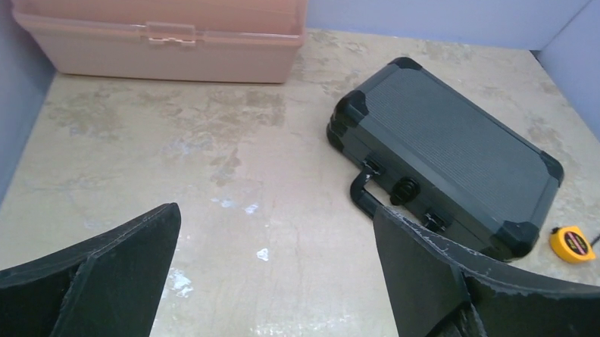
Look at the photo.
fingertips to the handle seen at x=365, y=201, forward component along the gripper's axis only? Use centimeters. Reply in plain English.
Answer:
Projected onto the approach axis, the distance from the fingertips to the handle seen at x=365, y=201 comes to 20.6cm.
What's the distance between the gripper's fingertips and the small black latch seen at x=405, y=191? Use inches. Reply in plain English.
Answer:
The gap from the gripper tips to the small black latch seen at x=405, y=191 is around 15.2in.
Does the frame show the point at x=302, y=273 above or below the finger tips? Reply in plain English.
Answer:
In the frame, the point at x=302, y=273 is below the finger tips.
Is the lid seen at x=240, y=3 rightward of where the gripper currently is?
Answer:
no
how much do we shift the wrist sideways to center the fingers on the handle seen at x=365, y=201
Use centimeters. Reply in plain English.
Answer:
The left-right offset of the handle seen at x=365, y=201 with respect to the end effector is 12.0cm to the right.
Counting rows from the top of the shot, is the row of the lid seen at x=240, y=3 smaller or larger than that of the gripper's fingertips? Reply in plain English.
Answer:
The row number is smaller for the lid seen at x=240, y=3.
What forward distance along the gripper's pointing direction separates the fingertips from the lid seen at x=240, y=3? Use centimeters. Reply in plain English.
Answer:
In the gripper's forward direction, the gap from the tips to the lid seen at x=240, y=3 measures 40.7cm.
